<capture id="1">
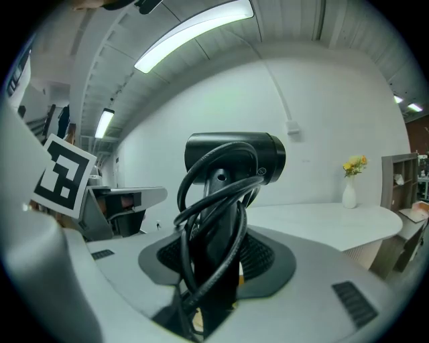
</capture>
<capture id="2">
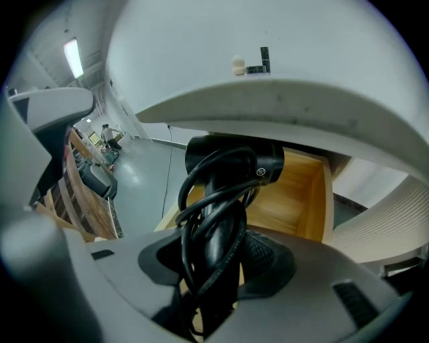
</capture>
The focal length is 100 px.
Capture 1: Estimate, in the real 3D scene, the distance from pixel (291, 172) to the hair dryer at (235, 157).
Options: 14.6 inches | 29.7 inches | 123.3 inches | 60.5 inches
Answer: 29.7 inches
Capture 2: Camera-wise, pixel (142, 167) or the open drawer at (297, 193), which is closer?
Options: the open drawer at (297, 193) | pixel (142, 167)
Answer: the open drawer at (297, 193)
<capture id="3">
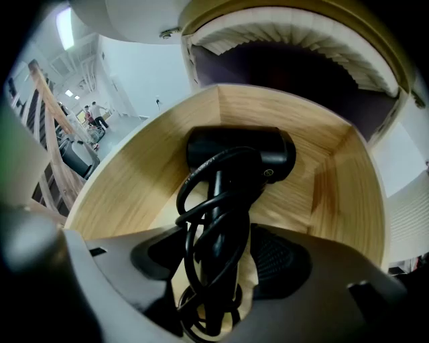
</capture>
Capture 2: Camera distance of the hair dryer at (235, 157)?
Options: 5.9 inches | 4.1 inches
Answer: 4.1 inches
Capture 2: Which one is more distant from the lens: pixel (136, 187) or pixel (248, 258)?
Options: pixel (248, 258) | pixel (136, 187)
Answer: pixel (136, 187)
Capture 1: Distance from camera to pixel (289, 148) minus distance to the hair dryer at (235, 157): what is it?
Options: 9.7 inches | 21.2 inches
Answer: 21.2 inches
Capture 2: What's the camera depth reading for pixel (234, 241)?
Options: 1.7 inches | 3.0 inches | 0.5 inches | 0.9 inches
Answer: 3.0 inches
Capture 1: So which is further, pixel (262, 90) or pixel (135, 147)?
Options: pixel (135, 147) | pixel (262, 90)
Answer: pixel (135, 147)
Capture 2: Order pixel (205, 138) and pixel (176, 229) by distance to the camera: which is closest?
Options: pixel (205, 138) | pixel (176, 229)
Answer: pixel (176, 229)
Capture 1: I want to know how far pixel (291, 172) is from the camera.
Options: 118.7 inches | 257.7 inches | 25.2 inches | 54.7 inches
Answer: 25.2 inches
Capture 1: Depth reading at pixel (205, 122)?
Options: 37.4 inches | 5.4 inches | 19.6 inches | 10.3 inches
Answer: 37.4 inches
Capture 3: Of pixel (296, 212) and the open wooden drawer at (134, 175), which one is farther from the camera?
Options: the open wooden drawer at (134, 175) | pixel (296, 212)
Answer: pixel (296, 212)
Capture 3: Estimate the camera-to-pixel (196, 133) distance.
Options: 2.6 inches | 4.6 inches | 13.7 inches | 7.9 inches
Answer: 4.6 inches
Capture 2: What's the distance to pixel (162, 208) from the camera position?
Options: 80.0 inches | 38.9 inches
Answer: 38.9 inches
